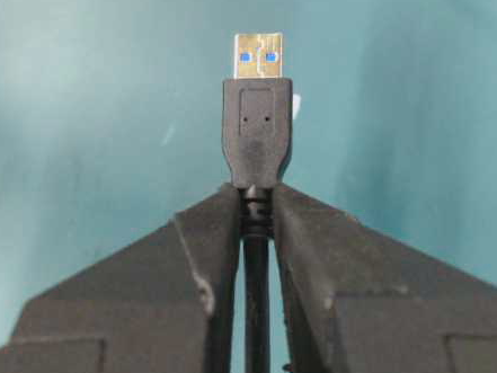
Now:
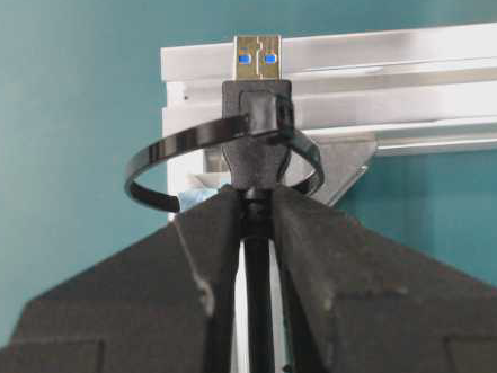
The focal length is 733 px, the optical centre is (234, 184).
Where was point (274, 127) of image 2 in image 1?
moved
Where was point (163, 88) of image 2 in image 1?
out of view
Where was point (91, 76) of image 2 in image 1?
out of view
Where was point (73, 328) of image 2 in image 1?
on the gripper
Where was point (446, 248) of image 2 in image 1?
out of view
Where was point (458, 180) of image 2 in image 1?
out of view
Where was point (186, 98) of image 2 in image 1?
out of view
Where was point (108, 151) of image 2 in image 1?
out of view
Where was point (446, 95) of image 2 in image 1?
out of view
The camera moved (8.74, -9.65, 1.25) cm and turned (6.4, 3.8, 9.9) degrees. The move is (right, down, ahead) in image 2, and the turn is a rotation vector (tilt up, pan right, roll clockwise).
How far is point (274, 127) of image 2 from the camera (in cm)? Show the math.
Match in image 1: it moved, so can't triangulate
Estimated depth ≈ 14.2 cm
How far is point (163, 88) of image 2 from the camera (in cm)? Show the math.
Match in image 1: out of view, so can't triangulate
Estimated depth ≈ 23.7 cm
